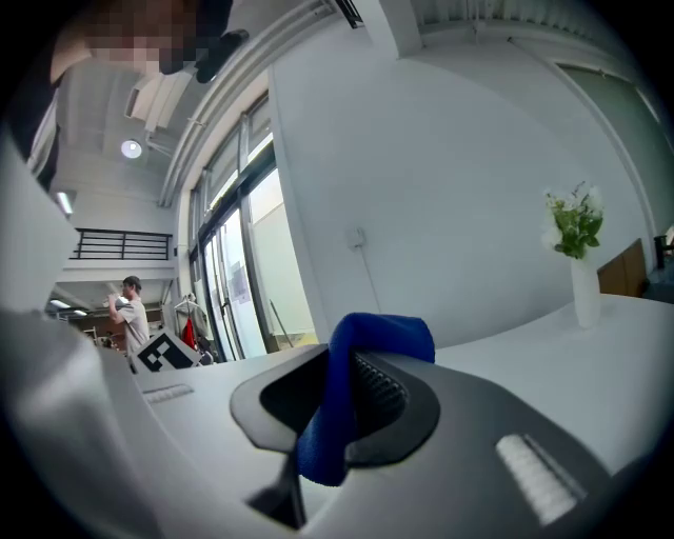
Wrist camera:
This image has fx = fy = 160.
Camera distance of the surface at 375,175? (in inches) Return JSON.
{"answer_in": 26.7}
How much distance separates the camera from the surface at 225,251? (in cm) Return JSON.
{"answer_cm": 194.3}
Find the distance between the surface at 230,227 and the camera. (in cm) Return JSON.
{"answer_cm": 191.0}
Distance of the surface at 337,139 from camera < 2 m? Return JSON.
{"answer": true}
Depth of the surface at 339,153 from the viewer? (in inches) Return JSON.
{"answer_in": 30.1}
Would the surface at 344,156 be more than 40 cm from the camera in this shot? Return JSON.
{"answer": true}
